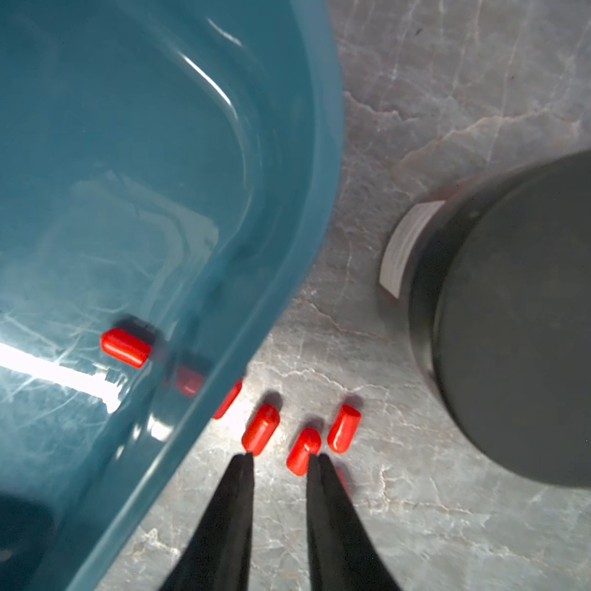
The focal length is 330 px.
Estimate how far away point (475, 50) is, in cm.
11.1
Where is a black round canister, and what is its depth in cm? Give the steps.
Location: (588, 317)
Edge pixels: (562, 156), (562, 486)
Span in the image = 486 - 156 = 330 px
True span ~ 6.5 cm
Depth = focal length * true span / span in the image = 330 * 6.5 / 330 = 6.5 cm
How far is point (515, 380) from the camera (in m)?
0.070
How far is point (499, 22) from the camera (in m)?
0.109
